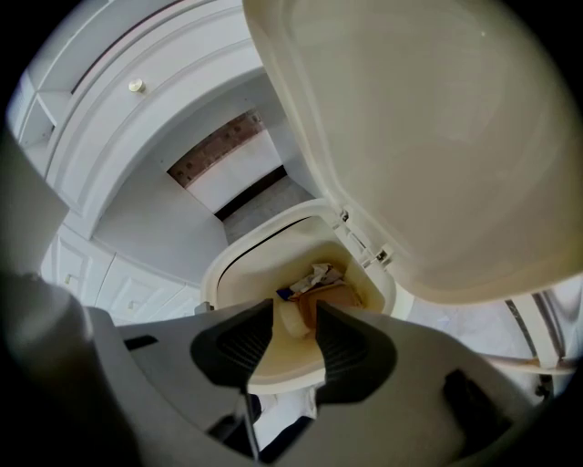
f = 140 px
Check whether the camera can see a cream plastic trash bin. Reply YES or NO.
YES

the depth at the crumpled white-and-blue wrapper? Answer in centimetres. Write skip for anything that's not in the picture.
I'd estimate 39.9 cm.

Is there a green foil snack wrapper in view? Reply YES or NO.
NO

How far is the surface at (341, 193) from where the picture was taken? Answer in centimetres.
It's roughly 15.9 cm from the lens.

is the camera less than 200 cm away from the surface at (226, 211)
Reply YES or NO.
YES

